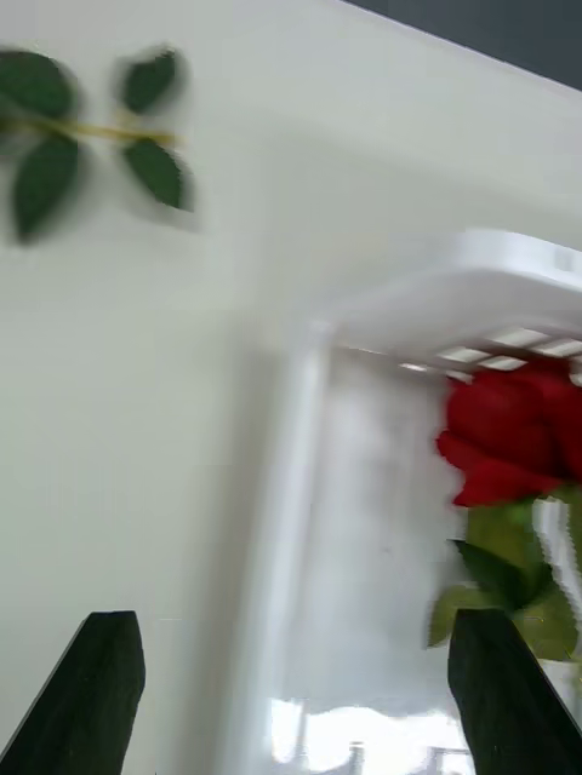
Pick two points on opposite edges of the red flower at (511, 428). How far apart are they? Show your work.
Actual size ~ 6.2 cm
Edges: (499, 372), (525, 495)
Apparent size = sqrt((525 - 499)**2 + (495 - 372)**2) = 126 px
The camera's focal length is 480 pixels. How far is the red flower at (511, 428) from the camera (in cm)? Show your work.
Depth = focal length * actual size / apparent size = 480 * 6.2 / 126 = 23.6 cm
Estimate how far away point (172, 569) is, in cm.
24.1
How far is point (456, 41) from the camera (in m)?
0.297
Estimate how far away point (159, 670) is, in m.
0.238
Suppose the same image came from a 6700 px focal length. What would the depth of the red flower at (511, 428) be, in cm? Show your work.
Depth = focal length * actual size / apparent size = 6700 * 6.2 / 126 = 329.7 cm
